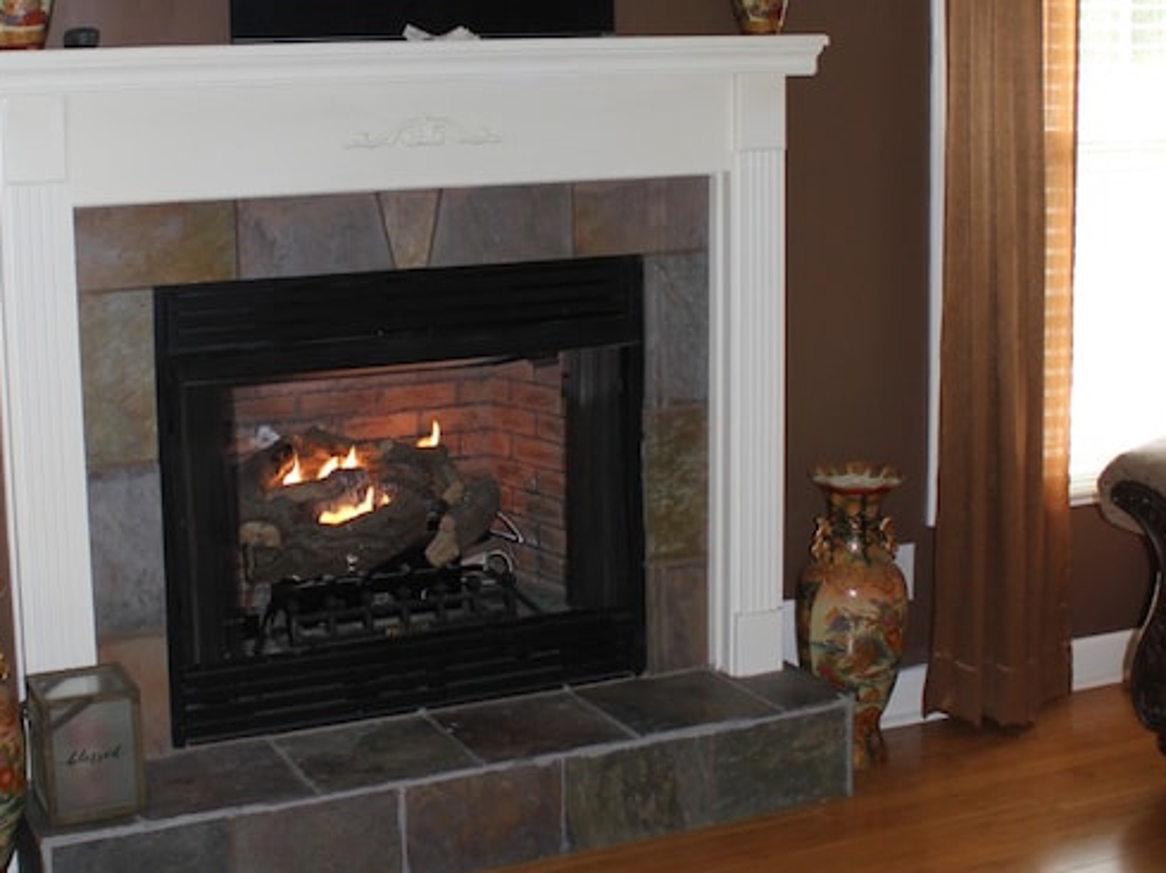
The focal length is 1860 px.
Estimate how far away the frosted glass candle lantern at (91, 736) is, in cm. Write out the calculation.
Endpoints: (86, 667), (86, 828)
Actual size ~ 27.7 cm
Size in the image = 828 - 667 = 161 px
Depth = focal length * actual size / size in the image = 1860 * 27.7 / 161 = 320.0 cm
